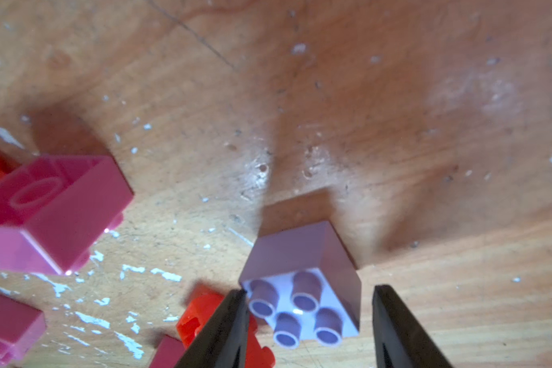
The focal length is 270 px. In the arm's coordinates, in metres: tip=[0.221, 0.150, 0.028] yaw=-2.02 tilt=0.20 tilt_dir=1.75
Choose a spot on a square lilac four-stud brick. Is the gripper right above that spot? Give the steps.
Square lilac four-stud brick: pixel (300, 268)
Where the gripper would land: (311, 301)
Error right in the picture ≈ -0.003 m
Error up in the picture ≈ 0.020 m
Picture right, in the arm's axes = (cos(yaw), sin(yaw)) = (cos(-2.02), sin(-2.02)) = (-0.434, -0.901)
Picture up, in the arm's axes = (-sin(yaw), cos(yaw)) = (0.901, -0.434)
Move = error right × picture right + error up × picture up = -0.003 × (-0.434, -0.901) + 0.020 × (0.901, -0.434) = (0.019, -0.006) m
New position = tip + move = (0.221, 0.150) + (0.019, -0.006) = (0.240, 0.144) m
Distance to move = √(0.019² + (-0.006)²) = 0.01992 m
Lined up (within 0.02 m)? 0.01992 < 0.02, so yes
